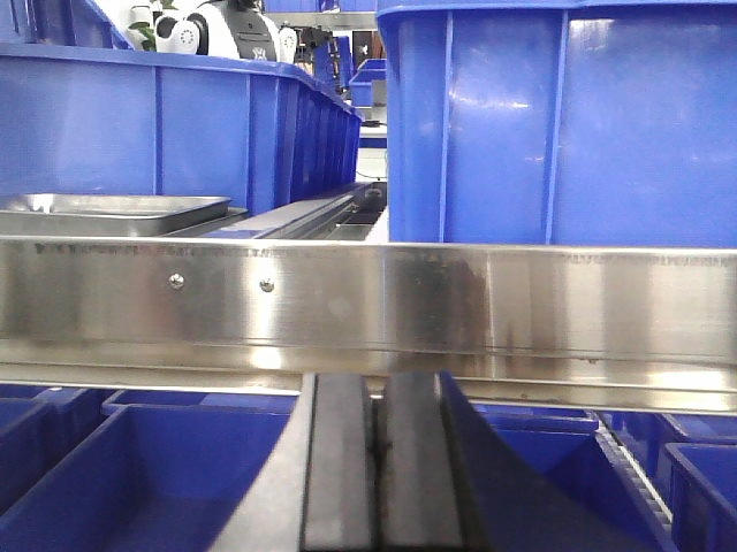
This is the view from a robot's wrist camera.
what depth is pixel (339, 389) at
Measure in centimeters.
About 10.5 cm from the camera.
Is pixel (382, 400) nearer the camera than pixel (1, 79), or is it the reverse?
Pixel (382, 400), I think.
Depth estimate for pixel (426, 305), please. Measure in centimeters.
It's about 34.0 cm away.
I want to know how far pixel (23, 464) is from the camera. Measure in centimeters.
79.7 cm or so.
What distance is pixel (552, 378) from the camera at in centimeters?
Somewhere near 34.4 cm.
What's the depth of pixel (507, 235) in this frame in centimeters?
I'd say 36.7 cm.
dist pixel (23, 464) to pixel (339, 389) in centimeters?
88.0 cm
